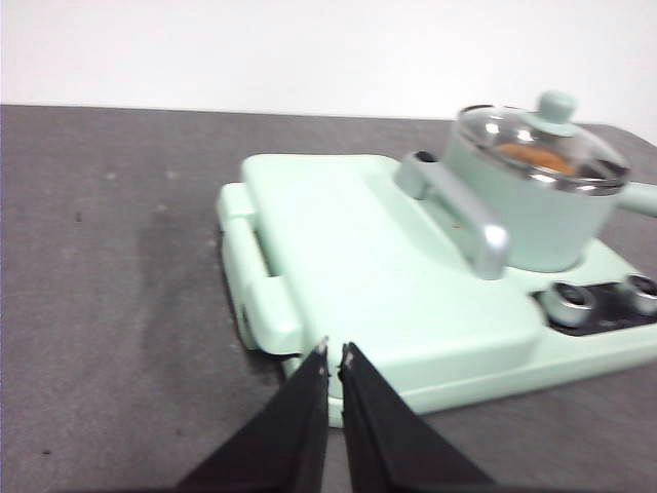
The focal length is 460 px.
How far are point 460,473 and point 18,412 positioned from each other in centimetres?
31.4

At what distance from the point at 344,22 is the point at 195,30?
0.714 feet

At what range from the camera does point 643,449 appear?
34.5 centimetres

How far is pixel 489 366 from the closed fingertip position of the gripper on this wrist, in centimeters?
20.3

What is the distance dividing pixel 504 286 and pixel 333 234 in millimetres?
127

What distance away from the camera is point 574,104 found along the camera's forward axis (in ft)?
1.291

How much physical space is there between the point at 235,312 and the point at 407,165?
19.2 centimetres

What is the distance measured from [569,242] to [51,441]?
0.405 meters

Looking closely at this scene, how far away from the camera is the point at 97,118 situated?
62.2 centimetres

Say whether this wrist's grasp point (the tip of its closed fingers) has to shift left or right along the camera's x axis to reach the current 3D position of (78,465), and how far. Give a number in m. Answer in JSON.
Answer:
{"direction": "left", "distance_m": 0.149}

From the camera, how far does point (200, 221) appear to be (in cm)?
48.0

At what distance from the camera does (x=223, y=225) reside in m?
0.373

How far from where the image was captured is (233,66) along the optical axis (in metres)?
0.685

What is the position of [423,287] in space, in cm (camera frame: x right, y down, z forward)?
(5.8, 2.7, 31.1)

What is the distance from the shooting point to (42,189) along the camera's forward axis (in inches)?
18.70

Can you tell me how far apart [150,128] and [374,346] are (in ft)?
1.647

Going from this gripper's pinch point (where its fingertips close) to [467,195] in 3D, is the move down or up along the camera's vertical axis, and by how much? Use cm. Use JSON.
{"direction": "up", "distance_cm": 6.8}

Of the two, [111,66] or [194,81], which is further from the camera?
[194,81]

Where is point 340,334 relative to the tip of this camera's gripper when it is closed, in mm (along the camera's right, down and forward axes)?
(1, 20, 142)

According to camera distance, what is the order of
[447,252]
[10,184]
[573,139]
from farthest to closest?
[10,184]
[573,139]
[447,252]

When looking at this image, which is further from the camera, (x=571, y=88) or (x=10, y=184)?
(x=571, y=88)

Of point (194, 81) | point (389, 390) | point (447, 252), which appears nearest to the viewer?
point (389, 390)

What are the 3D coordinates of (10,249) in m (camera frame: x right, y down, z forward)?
(-0.278, 0.002, 0.399)

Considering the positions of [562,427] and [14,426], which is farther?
[562,427]

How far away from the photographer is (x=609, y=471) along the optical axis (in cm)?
32.4

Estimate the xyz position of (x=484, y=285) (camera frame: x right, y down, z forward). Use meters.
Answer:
(0.103, 0.027, 0.325)

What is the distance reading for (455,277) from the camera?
326 mm
